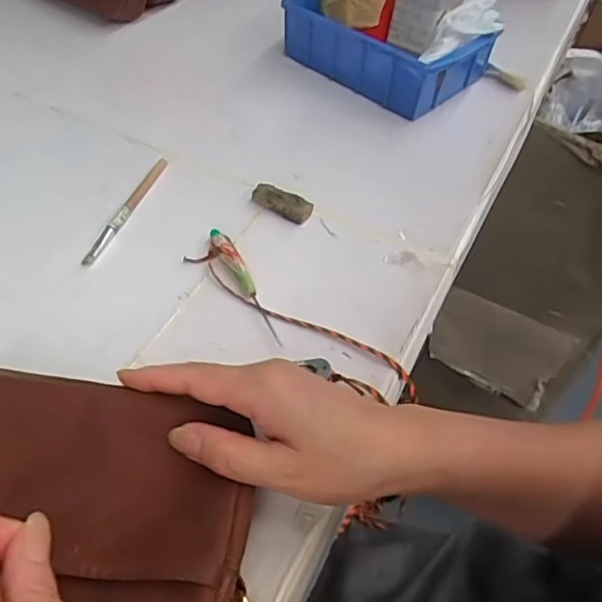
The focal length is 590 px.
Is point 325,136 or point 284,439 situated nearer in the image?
point 284,439

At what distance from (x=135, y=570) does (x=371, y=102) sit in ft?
1.631

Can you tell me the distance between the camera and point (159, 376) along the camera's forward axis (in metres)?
0.307

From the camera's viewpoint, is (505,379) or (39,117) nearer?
(39,117)

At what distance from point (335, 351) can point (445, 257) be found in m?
0.130

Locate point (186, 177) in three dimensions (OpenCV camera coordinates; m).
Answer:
(-0.099, -0.107, 0.499)

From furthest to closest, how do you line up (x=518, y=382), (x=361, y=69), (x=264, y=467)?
(x=518, y=382) → (x=361, y=69) → (x=264, y=467)

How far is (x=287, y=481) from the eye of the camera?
28.6cm

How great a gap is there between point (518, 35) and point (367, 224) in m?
0.450

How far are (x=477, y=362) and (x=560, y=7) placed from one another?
0.532 metres

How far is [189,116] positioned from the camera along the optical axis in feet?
1.969

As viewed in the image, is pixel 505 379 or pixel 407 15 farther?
pixel 505 379

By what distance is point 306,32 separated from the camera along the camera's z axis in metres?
0.610

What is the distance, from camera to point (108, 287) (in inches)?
16.87

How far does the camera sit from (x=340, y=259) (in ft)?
1.537

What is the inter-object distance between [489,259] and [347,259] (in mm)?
417

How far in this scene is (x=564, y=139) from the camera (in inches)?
27.31

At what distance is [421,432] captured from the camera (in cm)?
30.4

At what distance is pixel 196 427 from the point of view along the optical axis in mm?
299

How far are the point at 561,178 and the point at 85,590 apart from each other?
2.208 feet

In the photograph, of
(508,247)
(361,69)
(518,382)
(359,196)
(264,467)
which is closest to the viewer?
(264,467)

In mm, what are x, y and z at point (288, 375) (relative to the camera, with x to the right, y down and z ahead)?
(-7, 38, 303)

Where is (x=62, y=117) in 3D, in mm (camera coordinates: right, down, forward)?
(-238, -183, 563)
